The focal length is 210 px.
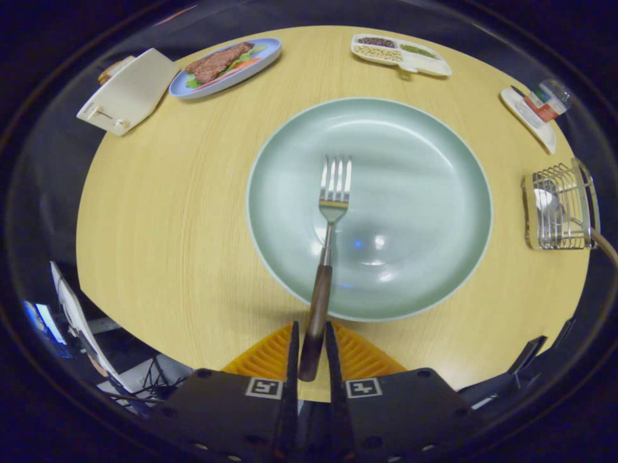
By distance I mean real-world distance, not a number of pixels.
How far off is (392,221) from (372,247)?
0.030 metres

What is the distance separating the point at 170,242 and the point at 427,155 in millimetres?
282

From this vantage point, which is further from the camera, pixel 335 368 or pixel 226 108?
pixel 226 108

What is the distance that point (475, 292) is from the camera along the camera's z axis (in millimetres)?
142

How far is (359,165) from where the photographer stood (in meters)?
0.167

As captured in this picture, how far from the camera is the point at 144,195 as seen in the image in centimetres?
20.9

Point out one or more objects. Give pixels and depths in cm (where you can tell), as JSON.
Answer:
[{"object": "cream box", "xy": [128, 91]}, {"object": "blue dish", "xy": [262, 61]}, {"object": "table", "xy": [159, 212], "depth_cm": 20.1}, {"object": "divided tray", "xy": [402, 54]}]

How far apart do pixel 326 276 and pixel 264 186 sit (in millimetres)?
96

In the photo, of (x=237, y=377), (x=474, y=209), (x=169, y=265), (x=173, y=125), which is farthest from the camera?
(x=173, y=125)

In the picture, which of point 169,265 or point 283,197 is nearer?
point 283,197

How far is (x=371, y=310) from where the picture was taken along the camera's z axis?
142 millimetres

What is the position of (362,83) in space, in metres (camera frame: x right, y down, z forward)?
(0.062, -0.214, 0.186)

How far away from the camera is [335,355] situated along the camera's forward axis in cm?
9.6

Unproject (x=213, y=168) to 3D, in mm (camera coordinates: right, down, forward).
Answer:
(-102, -77, 195)

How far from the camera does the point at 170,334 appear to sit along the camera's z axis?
18.7 cm

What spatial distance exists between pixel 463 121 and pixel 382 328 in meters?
0.280

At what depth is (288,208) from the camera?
171mm

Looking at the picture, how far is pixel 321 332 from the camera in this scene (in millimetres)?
132
